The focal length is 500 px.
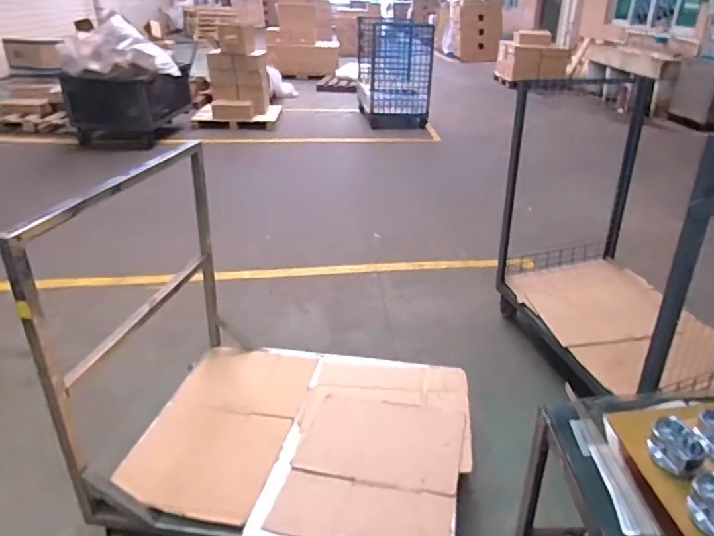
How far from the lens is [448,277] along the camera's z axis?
2450 millimetres

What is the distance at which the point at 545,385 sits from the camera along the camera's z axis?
1.796 meters

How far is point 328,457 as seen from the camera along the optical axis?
1.553m

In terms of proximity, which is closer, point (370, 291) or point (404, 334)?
point (404, 334)

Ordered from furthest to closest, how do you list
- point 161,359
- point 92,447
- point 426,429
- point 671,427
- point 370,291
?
1. point 370,291
2. point 161,359
3. point 92,447
4. point 426,429
5. point 671,427

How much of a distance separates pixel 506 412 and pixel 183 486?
1.044 m

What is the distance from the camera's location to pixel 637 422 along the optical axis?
28.66 inches

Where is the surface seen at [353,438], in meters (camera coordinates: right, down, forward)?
(0.000, 0.520, 1.585)

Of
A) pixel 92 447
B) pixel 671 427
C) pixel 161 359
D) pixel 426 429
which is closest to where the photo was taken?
pixel 671 427

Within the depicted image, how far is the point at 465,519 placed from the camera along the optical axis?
1493 mm

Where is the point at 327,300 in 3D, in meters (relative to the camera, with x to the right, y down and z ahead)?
(-0.131, 0.165, 2.557)

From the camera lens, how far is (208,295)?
1898 millimetres

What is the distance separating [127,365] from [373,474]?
117.5 centimetres

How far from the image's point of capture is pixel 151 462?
1.535m

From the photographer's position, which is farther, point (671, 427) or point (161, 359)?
point (161, 359)

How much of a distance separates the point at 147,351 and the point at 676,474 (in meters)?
2.016

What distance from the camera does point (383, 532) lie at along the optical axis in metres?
1.350

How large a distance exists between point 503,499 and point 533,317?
75.4 cm

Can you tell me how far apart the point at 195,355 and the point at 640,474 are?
1.976 meters

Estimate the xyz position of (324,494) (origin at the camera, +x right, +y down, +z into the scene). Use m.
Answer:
(-0.078, 0.619, 1.442)

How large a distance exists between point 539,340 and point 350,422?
85.2cm

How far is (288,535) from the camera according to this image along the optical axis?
4.410 feet

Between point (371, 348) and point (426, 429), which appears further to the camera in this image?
point (371, 348)
